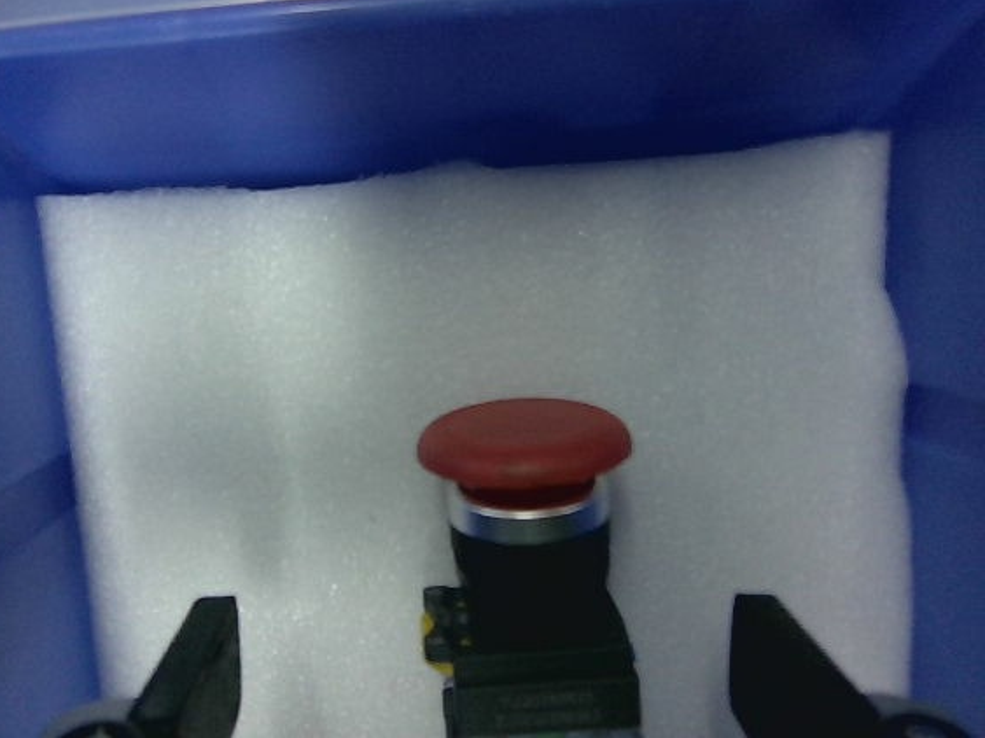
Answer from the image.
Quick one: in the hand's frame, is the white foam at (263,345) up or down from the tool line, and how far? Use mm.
up: 50 millimeters

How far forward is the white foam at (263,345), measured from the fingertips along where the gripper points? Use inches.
0.8 inches

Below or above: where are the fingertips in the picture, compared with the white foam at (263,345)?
below

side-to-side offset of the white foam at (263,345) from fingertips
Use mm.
left: 49 millimeters

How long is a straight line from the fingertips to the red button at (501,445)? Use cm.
4.0 centimeters

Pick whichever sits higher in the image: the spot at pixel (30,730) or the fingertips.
the fingertips

